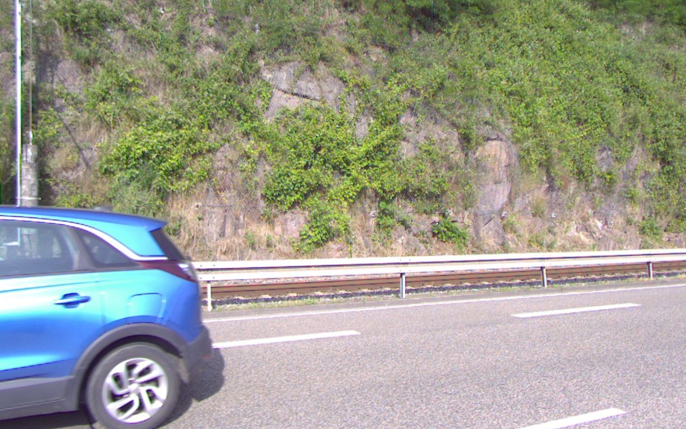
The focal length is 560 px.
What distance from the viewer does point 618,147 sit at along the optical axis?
2608cm

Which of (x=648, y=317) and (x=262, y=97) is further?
(x=262, y=97)

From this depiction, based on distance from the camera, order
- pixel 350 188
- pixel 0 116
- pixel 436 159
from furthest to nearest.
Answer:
pixel 436 159
pixel 350 188
pixel 0 116

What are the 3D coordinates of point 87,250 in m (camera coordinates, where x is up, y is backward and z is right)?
(-0.26, -4.19, -1.95)

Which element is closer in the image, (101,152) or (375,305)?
(375,305)

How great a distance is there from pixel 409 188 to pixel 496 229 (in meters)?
4.09

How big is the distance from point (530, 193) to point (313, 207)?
10279 millimetres

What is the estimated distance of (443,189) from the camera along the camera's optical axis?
20.0 meters

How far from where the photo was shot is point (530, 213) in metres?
22.9

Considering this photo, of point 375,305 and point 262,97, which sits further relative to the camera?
point 262,97

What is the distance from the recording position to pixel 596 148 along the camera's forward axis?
25.3 meters

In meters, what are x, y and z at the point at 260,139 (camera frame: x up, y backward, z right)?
(2.14, -16.74, -2.48)

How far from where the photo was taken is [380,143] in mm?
19066

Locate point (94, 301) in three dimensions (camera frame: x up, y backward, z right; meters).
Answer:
(-0.57, -3.74, -1.69)

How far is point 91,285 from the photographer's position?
12.4 feet

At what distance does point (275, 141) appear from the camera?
17.1 metres

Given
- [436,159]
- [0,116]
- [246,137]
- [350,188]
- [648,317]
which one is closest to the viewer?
[648,317]

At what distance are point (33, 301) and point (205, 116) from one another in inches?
506

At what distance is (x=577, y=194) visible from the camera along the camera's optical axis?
24.7 metres

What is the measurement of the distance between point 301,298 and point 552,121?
20.3 meters

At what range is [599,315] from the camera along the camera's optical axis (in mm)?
8602

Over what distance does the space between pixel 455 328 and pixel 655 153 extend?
25516mm

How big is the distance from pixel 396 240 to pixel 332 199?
8.70 feet
